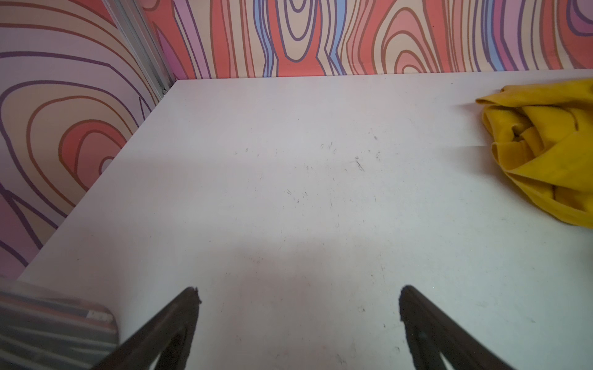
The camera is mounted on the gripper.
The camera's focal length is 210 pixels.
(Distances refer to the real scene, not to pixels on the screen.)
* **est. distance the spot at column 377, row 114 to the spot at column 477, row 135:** 5 inches.
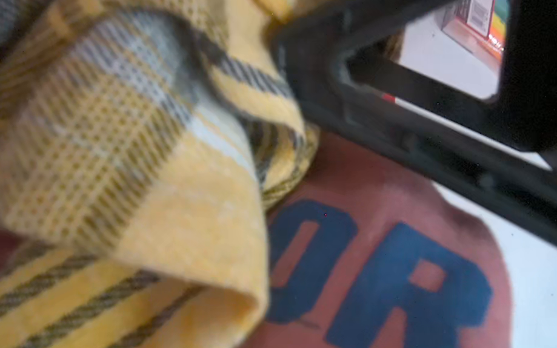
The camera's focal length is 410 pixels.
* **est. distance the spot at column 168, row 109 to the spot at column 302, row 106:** 1 inch.
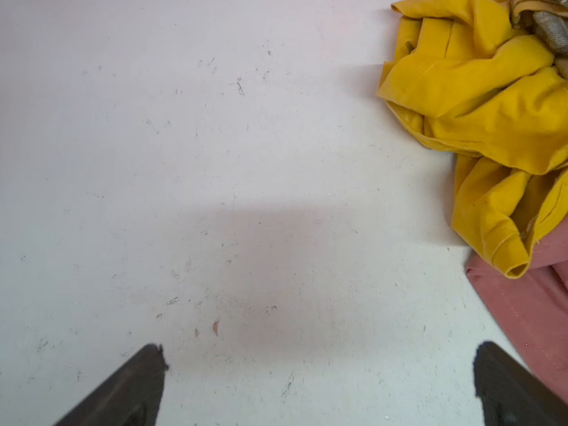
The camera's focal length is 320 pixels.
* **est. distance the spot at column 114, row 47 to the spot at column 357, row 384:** 14 inches.
